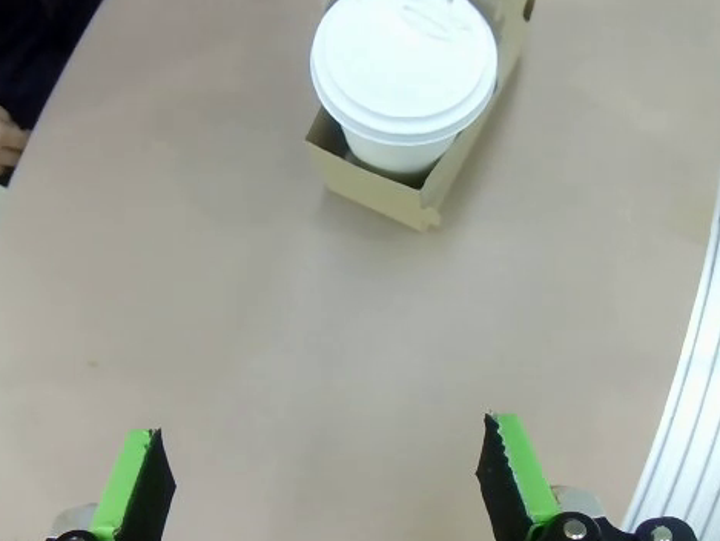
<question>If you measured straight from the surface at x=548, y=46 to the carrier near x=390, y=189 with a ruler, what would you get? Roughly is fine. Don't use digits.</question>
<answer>Twenty-two centimetres.</answer>
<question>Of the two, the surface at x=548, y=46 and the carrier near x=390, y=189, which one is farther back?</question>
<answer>The surface at x=548, y=46.</answer>
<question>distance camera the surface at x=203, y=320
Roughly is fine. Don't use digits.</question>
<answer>Forty-two centimetres.</answer>
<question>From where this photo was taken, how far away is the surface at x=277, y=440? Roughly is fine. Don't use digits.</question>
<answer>Thirty-nine centimetres.</answer>
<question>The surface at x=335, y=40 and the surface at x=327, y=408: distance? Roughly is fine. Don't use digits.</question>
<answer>Twenty-five centimetres.</answer>
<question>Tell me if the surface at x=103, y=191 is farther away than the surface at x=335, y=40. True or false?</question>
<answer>True.</answer>
